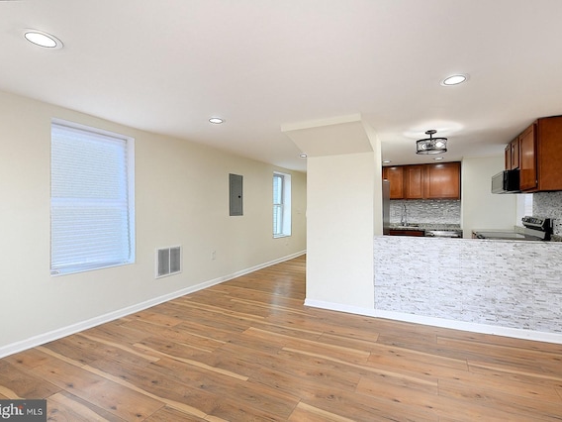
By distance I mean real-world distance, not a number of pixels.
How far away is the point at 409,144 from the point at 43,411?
473cm

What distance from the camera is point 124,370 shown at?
92.8 inches

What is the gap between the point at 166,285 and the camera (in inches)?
162

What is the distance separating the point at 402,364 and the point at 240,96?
2.66m

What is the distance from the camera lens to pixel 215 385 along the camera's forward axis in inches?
83.9

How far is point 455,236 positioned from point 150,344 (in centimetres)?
506

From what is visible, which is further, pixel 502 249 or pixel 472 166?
pixel 472 166

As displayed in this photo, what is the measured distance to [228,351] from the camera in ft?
8.70

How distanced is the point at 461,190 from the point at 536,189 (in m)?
2.73

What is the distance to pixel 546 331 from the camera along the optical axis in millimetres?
2719

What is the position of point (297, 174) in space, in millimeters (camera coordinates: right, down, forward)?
(450, -956, 7671)

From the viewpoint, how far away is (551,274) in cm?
271

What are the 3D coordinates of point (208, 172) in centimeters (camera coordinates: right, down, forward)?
(-117, -62, 478)

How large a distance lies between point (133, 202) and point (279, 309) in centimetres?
227

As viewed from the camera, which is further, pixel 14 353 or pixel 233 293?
pixel 233 293

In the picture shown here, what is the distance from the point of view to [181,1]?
4.63ft

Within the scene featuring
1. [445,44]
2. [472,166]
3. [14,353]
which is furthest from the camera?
[472,166]

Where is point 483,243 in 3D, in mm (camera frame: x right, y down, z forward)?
(2163, 343, 2993)

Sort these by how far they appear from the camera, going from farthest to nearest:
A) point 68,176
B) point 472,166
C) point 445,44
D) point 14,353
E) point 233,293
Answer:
point 472,166 > point 233,293 > point 68,176 > point 14,353 > point 445,44

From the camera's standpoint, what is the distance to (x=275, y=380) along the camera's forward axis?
85.5 inches

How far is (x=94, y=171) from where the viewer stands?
11.1 feet

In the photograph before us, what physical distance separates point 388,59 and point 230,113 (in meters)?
1.67

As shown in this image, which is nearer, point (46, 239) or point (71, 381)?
point (71, 381)
